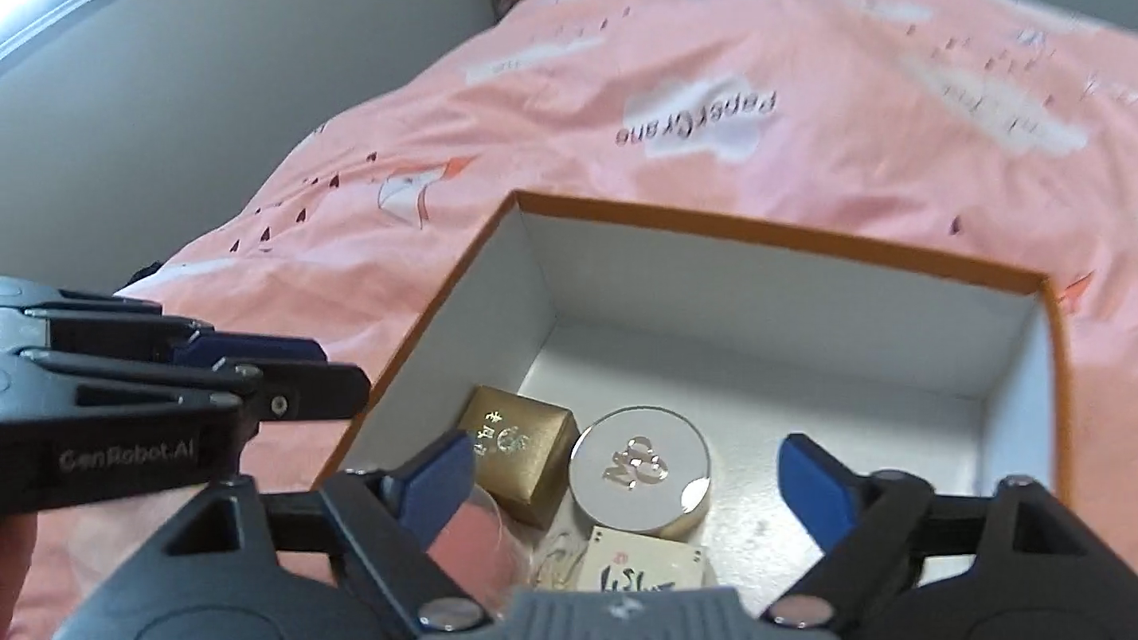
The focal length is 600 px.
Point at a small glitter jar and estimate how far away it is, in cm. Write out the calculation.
Position in the image: (639, 466)
Endpoints: (571, 458), (710, 479)
Size in pixels = √((710 − 571)² + (479 − 458)²) = 141 px
True size ≈ 7.5 cm
Depth = focal length × true size ÷ size in pixels = 600 × 7.5 ÷ 141 = 31.9 cm
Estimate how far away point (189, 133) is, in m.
1.097
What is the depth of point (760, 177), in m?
0.513
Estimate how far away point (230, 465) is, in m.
0.112
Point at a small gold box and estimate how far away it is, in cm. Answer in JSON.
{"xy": [524, 440], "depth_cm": 30.7}
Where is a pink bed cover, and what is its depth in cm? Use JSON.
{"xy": [896, 107], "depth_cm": 49.2}
